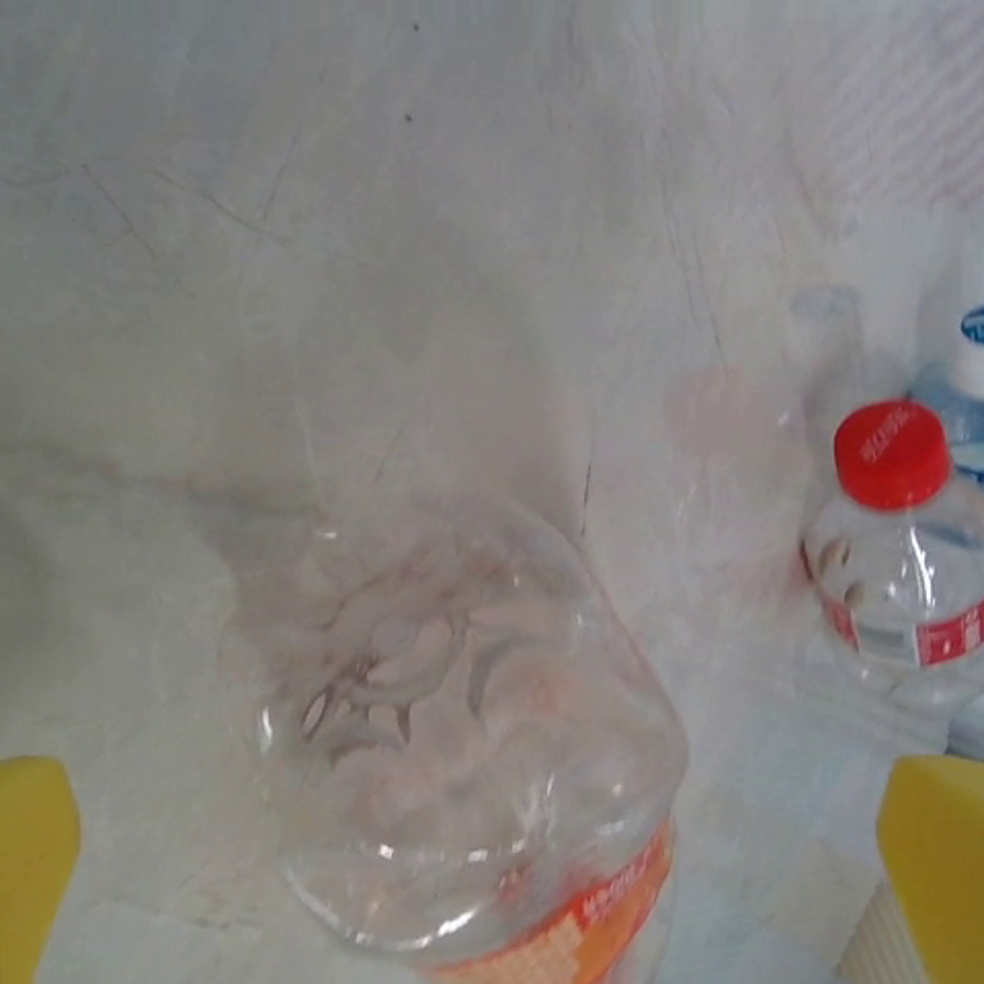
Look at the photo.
Ignoring left-right and up-down, how far ahead of the fingers along the approach axis is the bottle at [907, 552], in centimeters? Answer: 15.3 centimeters
Is the target, the bottle at [907, 552], left or right of where the fingers are? Answer: right
